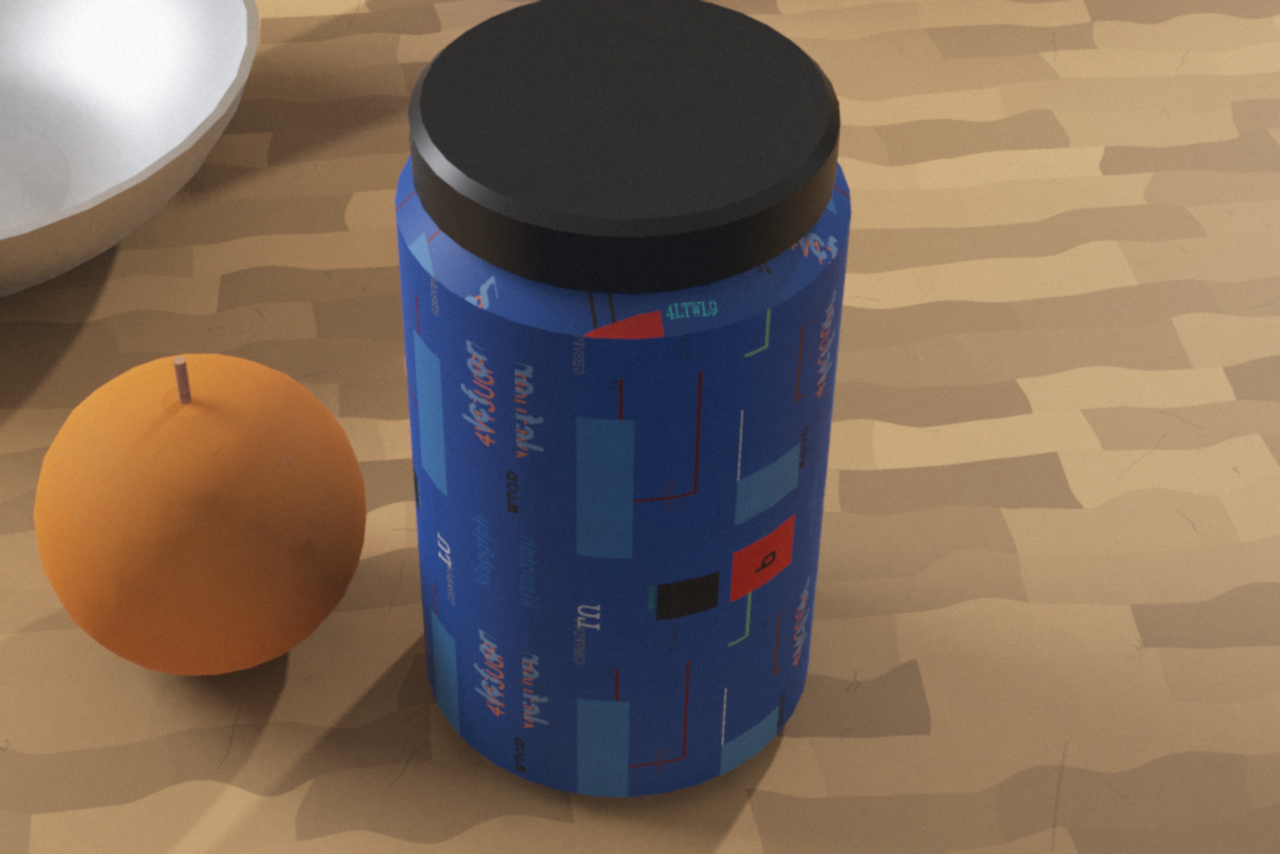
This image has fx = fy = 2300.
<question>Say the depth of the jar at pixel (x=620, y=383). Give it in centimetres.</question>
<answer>The jar at pixel (x=620, y=383) sits about 37.6 centimeters away.</answer>
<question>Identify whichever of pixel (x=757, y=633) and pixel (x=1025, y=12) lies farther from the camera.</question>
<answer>Farther: pixel (x=1025, y=12)</answer>
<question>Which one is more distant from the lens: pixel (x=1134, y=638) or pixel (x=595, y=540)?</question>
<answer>Pixel (x=1134, y=638) is more distant.</answer>
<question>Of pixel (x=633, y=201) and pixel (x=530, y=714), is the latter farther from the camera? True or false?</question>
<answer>true</answer>
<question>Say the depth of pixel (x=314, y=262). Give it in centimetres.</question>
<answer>About 58.0 centimeters.</answer>
